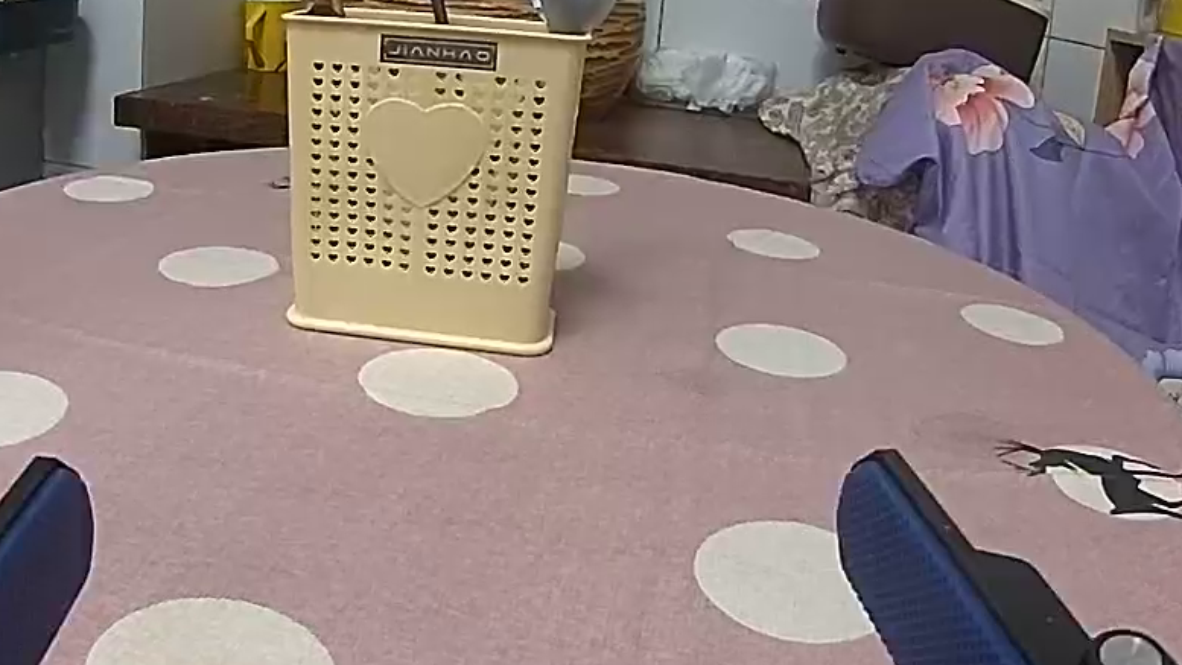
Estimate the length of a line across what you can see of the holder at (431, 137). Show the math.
True span ~ 13.1 cm
Opposite edges: (290, 162), (565, 193)
Span in the image = sqrt((565 - 290)**2 + (193 - 162)**2) = 277 px
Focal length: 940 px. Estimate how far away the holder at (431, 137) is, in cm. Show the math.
Distance from the camera = focal length * true span / span in the image = 940 * 13.1 / 277 = 44.5 cm
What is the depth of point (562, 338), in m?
0.473
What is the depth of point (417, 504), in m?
0.319
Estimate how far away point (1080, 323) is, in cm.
51.8
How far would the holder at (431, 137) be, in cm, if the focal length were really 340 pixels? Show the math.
Distance from the camera = focal length * true span / span in the image = 340 * 13.1 / 277 = 16.1 cm
